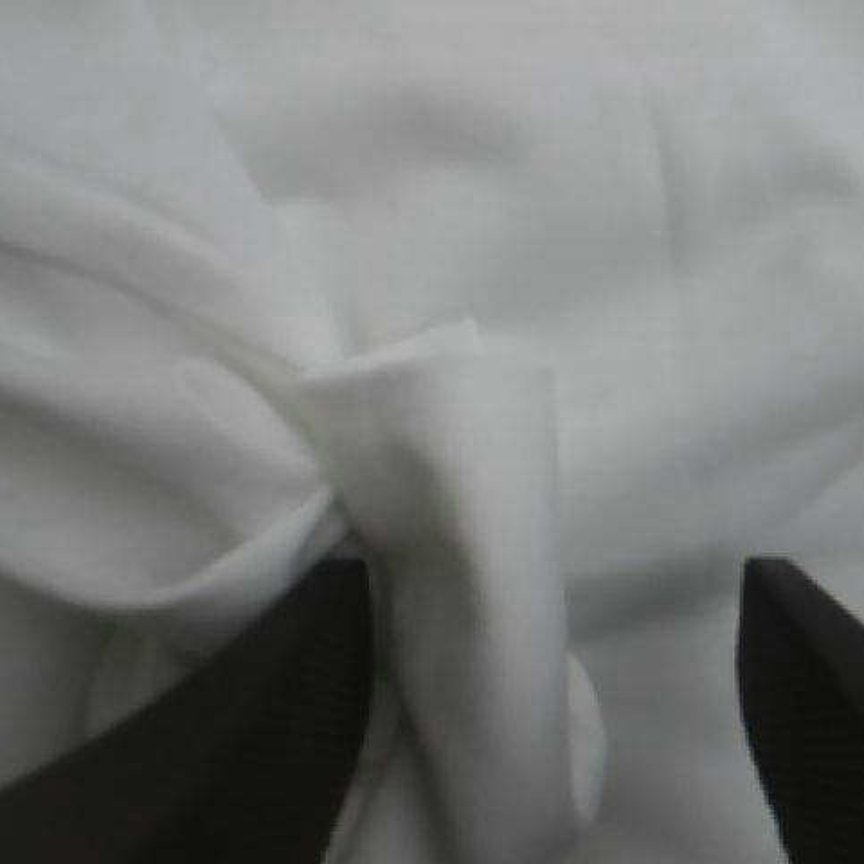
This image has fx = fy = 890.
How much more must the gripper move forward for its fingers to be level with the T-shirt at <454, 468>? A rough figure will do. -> About 0.01 m, forward only.
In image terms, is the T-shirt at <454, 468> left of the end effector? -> Yes.
